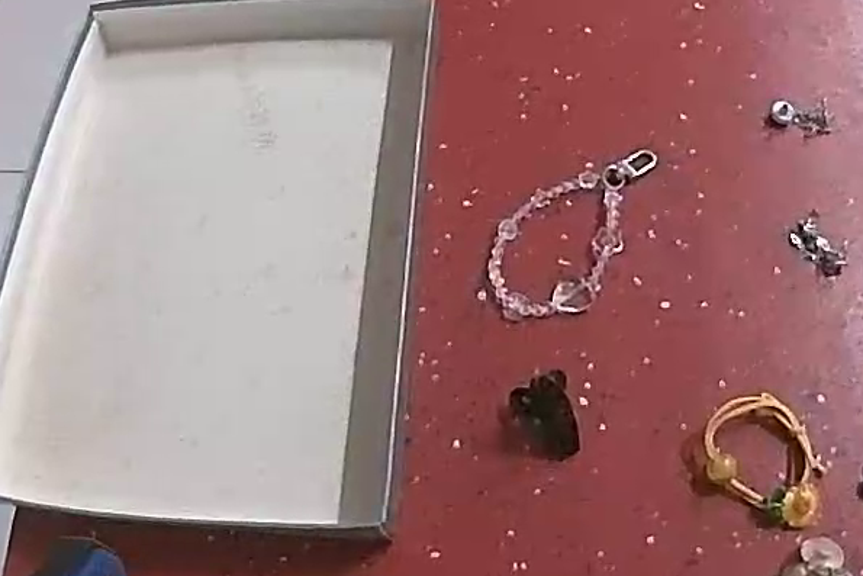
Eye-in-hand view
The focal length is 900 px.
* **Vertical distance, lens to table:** 37.8 centimetres
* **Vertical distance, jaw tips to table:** 24.6 centimetres
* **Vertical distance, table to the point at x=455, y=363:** 0.0 centimetres
